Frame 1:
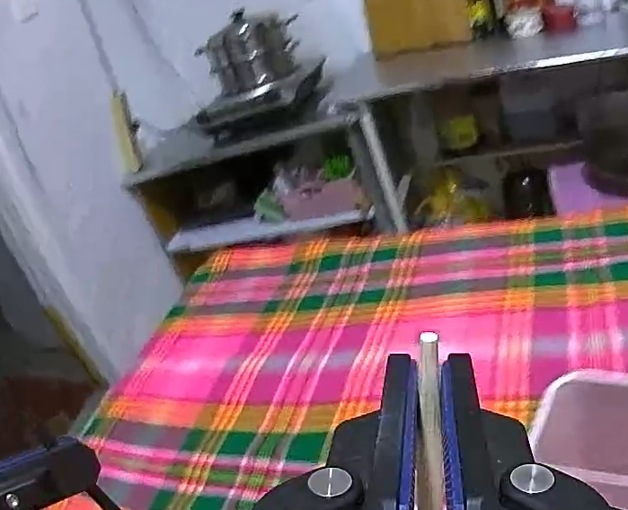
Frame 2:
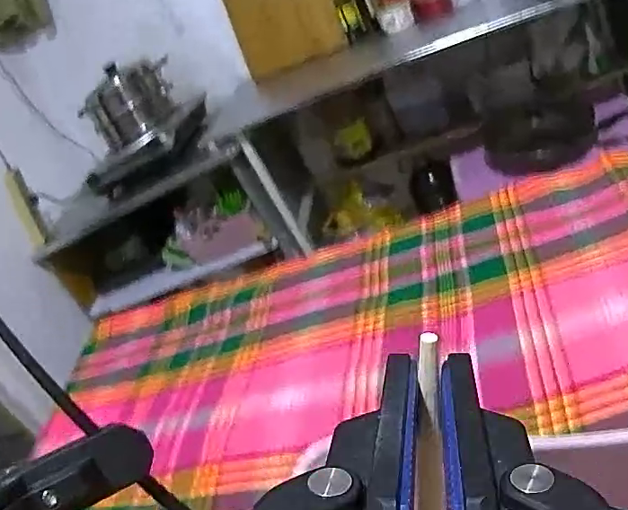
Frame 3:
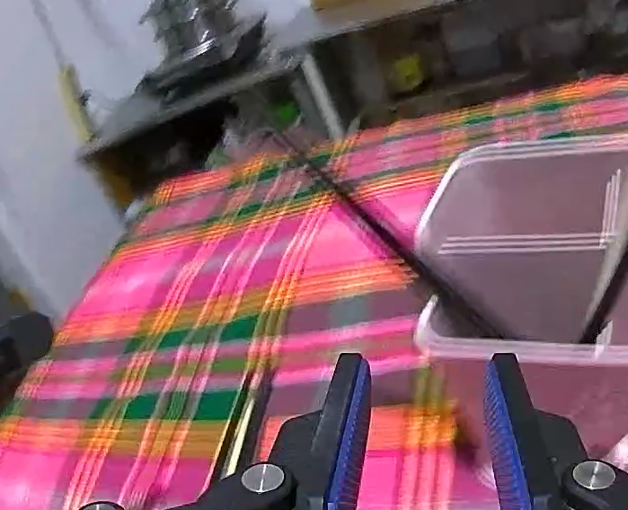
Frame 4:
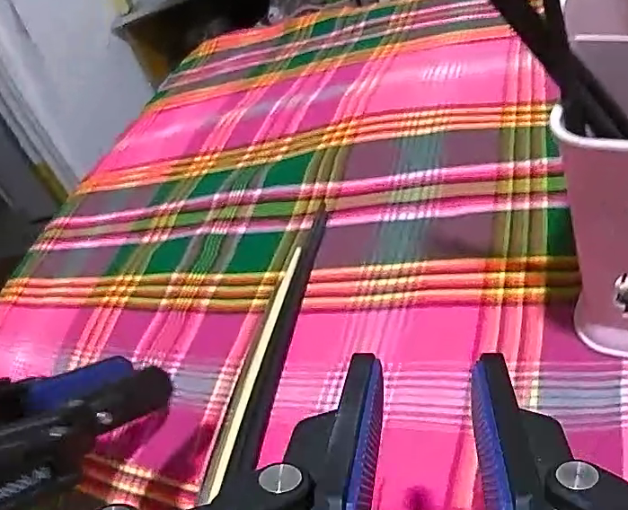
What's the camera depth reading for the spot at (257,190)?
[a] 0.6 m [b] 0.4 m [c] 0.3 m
b

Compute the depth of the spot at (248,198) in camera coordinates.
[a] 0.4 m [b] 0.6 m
a

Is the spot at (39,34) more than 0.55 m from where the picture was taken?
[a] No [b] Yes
b

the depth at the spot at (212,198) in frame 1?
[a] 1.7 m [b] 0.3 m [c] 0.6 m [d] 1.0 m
a

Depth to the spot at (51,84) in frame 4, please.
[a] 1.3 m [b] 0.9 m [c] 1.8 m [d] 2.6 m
a

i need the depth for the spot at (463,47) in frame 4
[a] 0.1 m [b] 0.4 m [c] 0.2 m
b

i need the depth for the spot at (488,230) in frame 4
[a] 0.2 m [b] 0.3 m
b

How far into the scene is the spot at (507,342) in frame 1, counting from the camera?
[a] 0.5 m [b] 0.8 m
a

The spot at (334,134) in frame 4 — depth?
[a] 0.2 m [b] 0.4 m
b

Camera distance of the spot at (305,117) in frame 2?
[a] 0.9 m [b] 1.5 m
b

